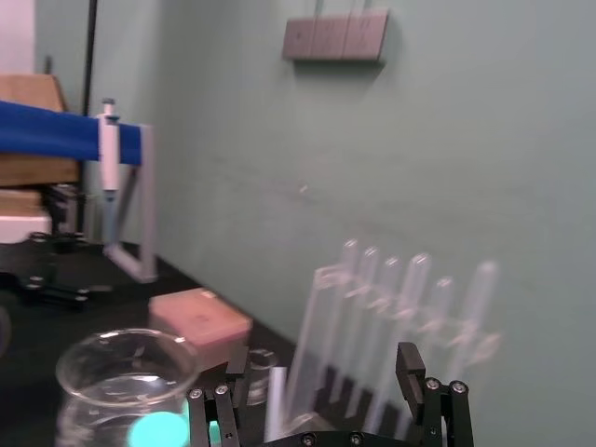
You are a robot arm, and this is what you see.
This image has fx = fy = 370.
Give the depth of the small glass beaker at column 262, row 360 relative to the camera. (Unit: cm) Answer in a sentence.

The depth of the small glass beaker at column 262, row 360 is 43.6 cm.

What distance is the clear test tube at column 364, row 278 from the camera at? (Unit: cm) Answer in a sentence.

In this image, the depth of the clear test tube at column 364, row 278 is roughly 32.8 cm.

